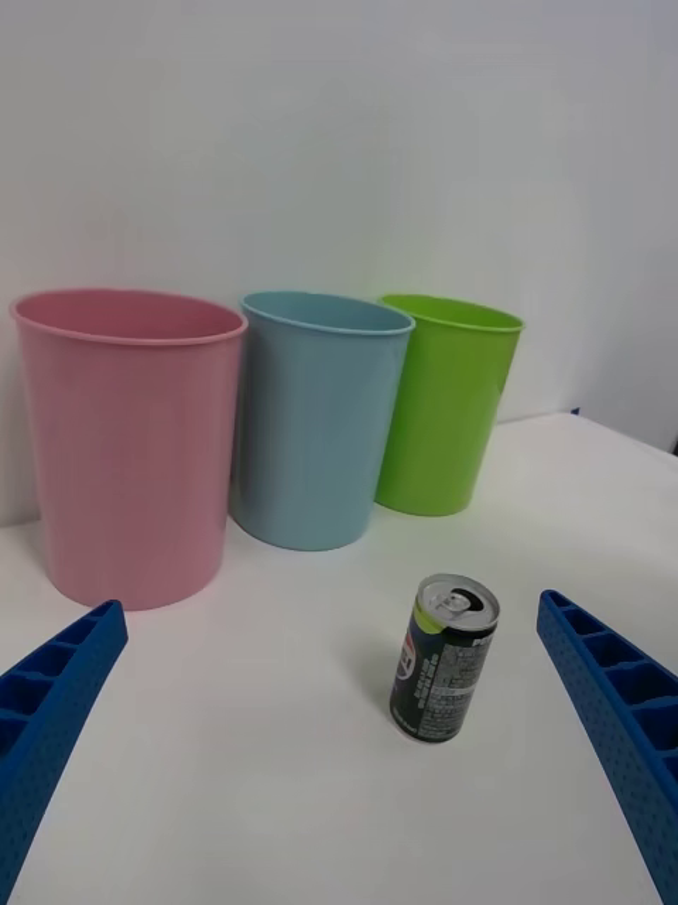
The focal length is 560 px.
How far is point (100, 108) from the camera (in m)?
0.424
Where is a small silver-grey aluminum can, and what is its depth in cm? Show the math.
Pixel: (442, 659)
Edges: (418, 739), (466, 577)
Size in pixels = sqrt((466 - 418)^2 + (739 - 577)^2) = 169 px
Actual size ≈ 11.2 cm
Distance = focal length * actual size / size in pixels = 560 * 11.2 / 169 = 37.1 cm
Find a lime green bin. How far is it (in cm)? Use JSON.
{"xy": [445, 400], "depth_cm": 57.7}
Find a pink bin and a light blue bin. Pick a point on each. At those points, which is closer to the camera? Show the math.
Pink bin: pixel (132, 439), depth ≈ 37.7 cm
Light blue bin: pixel (312, 415), depth ≈ 48.5 cm
Compare the depths: 37.7 < 48.5
Closer: pink bin
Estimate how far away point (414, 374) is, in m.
0.569
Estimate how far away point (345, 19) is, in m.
0.505
